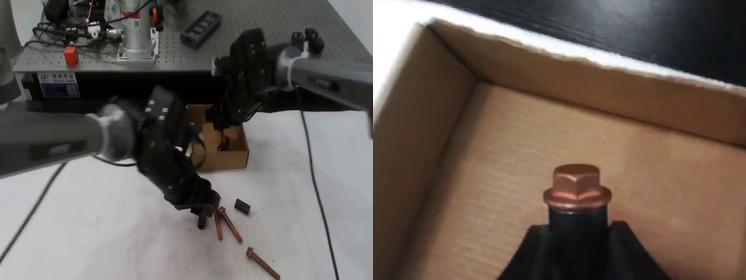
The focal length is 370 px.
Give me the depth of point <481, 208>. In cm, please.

approx. 17.1 cm

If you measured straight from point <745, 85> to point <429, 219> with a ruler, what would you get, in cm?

approx. 15.9 cm

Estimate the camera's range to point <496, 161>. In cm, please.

approx. 17.7 cm

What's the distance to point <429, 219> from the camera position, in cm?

approx. 17.2 cm

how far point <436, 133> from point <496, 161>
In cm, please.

approx. 2.9 cm

